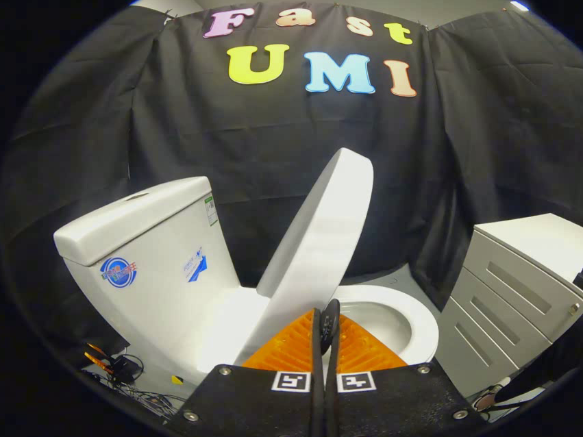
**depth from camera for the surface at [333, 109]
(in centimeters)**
93.8 cm.

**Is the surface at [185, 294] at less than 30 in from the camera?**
Yep.

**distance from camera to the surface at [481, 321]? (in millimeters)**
302 mm.

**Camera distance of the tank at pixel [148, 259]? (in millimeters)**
243 mm.

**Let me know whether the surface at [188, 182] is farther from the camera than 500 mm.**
Nope.

